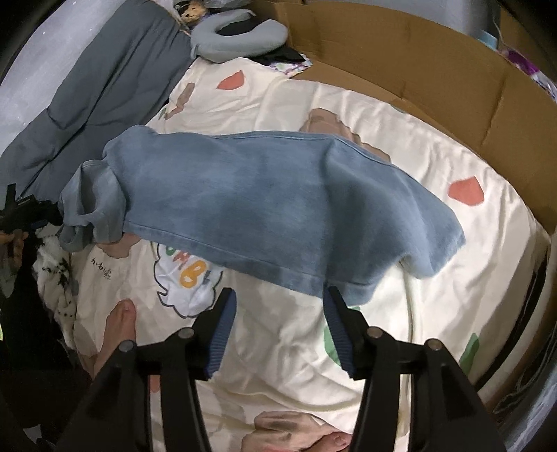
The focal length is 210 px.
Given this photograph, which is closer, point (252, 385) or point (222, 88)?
point (252, 385)

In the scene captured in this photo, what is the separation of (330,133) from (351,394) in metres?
0.374

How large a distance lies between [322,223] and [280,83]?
1.277 feet

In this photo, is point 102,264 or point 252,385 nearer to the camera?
point 252,385

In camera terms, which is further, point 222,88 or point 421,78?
point 222,88

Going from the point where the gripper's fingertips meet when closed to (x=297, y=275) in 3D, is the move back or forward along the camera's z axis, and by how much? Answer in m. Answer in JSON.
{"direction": "forward", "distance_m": 0.121}

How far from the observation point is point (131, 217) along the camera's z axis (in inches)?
14.04

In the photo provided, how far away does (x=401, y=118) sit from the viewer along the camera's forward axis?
1.010 feet

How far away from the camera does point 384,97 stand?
14.35 inches

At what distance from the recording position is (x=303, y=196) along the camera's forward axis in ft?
0.944

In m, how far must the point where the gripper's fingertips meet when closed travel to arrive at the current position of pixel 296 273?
0.124

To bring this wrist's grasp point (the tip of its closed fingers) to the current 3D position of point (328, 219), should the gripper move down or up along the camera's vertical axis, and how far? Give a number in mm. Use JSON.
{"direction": "up", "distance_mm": 56}

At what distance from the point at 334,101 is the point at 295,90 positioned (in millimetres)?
102

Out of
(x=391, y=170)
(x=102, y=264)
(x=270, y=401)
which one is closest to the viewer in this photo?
(x=270, y=401)

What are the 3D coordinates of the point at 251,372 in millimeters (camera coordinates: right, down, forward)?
(-34, 160, 211)

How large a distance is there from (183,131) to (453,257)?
585 millimetres

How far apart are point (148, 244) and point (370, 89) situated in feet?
1.901

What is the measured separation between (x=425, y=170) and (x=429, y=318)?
21.1 cm

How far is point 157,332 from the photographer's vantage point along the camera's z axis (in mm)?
268

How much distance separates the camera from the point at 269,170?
1.045 ft

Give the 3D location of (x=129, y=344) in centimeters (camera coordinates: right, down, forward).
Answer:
(-6.5, 4.7, 6.6)

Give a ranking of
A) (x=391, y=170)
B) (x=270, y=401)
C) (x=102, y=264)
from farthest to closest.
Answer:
1. (x=102, y=264)
2. (x=391, y=170)
3. (x=270, y=401)

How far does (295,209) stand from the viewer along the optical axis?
283mm

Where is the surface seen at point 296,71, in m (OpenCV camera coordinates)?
(0.044, -0.457, 0.466)

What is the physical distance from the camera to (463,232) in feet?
0.635

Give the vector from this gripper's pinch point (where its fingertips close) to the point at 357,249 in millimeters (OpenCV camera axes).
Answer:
(68, -24, 53)

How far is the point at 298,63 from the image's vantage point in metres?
0.454
